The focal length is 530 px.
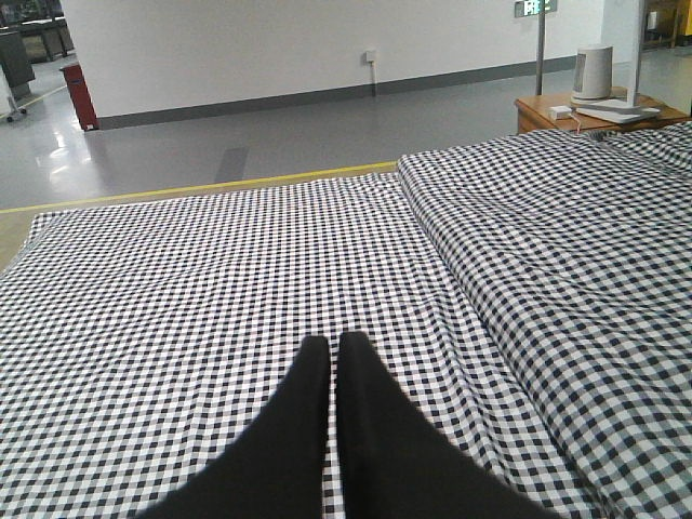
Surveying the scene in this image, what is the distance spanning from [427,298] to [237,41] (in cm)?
380.0

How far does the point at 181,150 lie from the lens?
368.9 centimetres

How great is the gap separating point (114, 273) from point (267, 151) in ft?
7.750

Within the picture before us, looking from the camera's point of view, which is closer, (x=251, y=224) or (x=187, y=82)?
(x=251, y=224)

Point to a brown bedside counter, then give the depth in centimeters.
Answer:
[537, 111], 183.0 centimeters

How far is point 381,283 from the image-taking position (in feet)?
3.216

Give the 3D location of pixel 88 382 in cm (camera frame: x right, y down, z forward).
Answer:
(-36.8, 21.7, 82.0)

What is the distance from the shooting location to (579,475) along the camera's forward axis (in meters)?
0.577

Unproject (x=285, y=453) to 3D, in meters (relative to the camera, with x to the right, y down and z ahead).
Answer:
(-0.006, 0.029, 0.073)

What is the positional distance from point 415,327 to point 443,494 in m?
0.805

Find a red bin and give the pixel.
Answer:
[79, 96]

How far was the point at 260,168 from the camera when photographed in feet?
10.386

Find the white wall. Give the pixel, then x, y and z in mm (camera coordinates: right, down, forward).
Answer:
(239,44), at (-727, -1520, 4228)

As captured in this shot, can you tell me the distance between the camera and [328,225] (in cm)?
123.4

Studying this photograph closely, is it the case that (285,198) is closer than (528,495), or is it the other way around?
(528,495)

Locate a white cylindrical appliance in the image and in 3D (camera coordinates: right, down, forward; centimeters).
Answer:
(594, 74), at (87.3, -54.9, 180.4)

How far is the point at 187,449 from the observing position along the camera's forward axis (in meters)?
0.679

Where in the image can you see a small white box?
[559,111]

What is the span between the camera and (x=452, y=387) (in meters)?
0.717

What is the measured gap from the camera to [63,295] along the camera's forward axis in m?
1.073

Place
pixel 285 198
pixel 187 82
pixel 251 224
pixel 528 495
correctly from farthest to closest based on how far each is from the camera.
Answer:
pixel 187 82
pixel 285 198
pixel 251 224
pixel 528 495

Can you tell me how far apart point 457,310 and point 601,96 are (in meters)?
1.332

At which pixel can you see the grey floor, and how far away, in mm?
(271, 134), 3769 mm
